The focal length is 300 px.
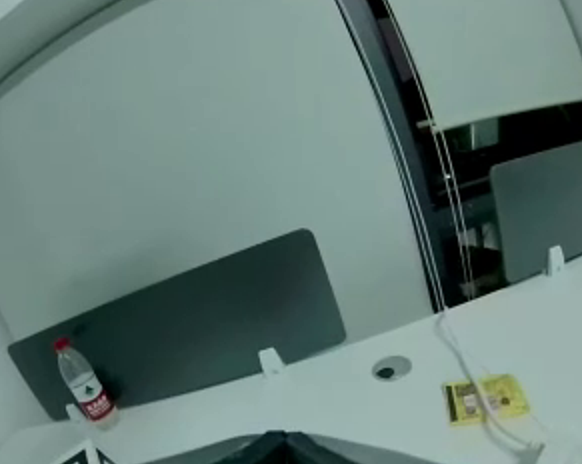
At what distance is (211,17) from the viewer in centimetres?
66.5

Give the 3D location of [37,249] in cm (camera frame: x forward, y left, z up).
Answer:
(70.2, 71.5, -2.3)

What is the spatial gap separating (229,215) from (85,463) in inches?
23.11

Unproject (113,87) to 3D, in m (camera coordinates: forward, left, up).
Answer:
(0.674, 0.438, 0.376)

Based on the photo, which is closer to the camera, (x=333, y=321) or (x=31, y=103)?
(x=333, y=321)

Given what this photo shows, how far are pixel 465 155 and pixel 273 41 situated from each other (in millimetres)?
573

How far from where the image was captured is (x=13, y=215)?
0.693m

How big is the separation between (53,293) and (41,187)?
29.9cm

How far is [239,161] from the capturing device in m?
0.693

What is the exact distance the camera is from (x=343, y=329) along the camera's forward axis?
0.535m

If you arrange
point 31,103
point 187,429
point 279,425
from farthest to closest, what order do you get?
point 31,103, point 187,429, point 279,425

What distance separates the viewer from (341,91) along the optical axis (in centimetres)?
68.5

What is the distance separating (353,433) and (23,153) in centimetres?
103.0

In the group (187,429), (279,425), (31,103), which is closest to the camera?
(279,425)

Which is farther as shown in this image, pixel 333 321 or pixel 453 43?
pixel 453 43

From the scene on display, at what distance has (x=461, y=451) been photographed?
0.249 metres

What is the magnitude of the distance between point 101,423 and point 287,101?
826mm

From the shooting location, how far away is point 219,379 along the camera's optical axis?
1.810ft

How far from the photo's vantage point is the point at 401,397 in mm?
372

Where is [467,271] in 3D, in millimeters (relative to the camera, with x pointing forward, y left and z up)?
(743, -476, -93)

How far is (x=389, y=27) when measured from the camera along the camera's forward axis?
72.7 cm

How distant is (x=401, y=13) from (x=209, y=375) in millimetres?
1013

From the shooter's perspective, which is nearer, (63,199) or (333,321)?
(333,321)
